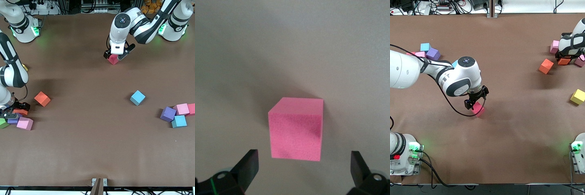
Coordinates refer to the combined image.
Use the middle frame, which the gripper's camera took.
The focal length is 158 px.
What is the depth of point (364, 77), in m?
0.208
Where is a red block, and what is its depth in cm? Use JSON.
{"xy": [296, 129], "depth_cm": 16.9}
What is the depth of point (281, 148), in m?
0.179
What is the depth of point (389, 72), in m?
0.203
